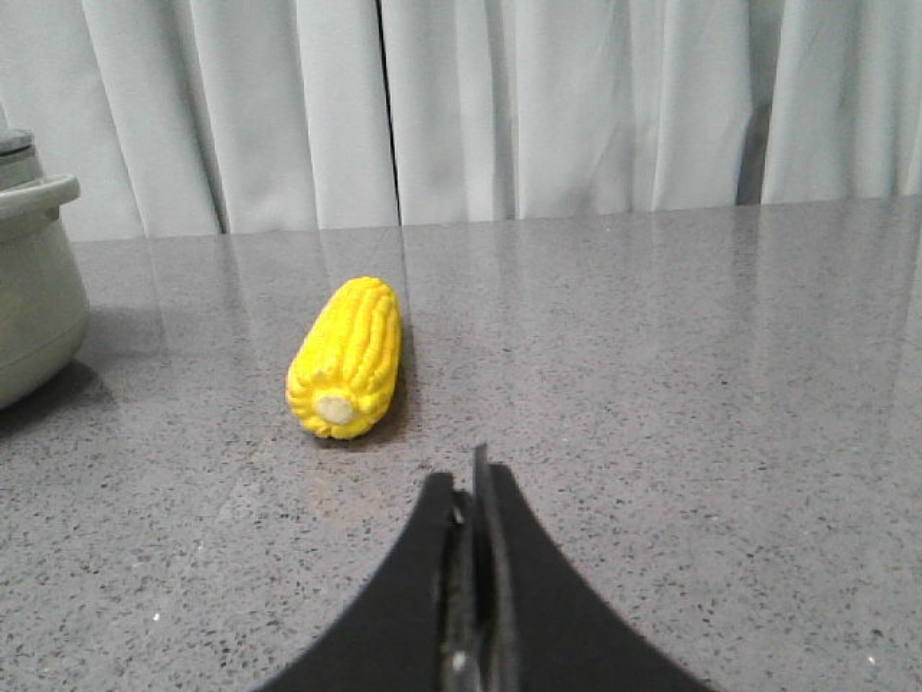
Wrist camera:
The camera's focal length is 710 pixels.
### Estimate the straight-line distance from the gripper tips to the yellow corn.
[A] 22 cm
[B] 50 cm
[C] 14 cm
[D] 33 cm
A

